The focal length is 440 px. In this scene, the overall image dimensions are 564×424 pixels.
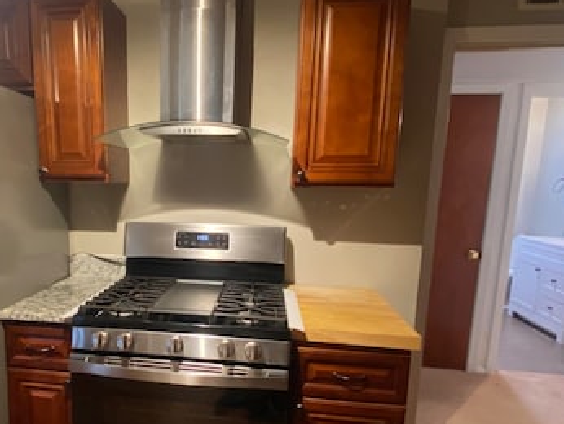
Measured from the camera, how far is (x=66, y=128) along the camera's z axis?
1.92 m

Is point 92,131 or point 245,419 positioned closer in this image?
point 245,419

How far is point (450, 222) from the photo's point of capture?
3.74 metres

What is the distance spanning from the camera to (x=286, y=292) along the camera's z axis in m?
2.14

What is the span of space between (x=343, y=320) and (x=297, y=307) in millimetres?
227

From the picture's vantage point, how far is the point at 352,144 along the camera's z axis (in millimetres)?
2033

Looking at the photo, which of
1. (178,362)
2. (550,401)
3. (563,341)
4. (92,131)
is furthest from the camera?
(563,341)

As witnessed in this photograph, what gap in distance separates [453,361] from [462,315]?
1.29ft

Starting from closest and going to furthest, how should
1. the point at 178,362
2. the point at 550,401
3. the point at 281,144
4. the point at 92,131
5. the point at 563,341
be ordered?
1. the point at 178,362
2. the point at 92,131
3. the point at 281,144
4. the point at 550,401
5. the point at 563,341

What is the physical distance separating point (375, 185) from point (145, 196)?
1.15 metres

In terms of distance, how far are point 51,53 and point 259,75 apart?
0.99m

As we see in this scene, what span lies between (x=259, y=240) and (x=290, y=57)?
35.5 inches

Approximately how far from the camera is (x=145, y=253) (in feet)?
7.16

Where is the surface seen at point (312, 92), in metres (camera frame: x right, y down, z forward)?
(0.11, -0.50, 2.01)

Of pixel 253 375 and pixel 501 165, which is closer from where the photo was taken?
pixel 253 375

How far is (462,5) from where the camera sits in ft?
8.04

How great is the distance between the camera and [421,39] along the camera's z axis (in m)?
2.30

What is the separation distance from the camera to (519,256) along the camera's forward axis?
5.62m

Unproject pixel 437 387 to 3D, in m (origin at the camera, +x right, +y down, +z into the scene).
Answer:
(1.13, 1.33, 3.50)

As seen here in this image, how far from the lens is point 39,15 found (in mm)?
1873

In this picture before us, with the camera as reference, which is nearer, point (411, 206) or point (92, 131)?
point (92, 131)

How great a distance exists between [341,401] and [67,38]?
74.8 inches

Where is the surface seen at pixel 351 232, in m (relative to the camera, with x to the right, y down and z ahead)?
(0.33, 0.11, 2.35)
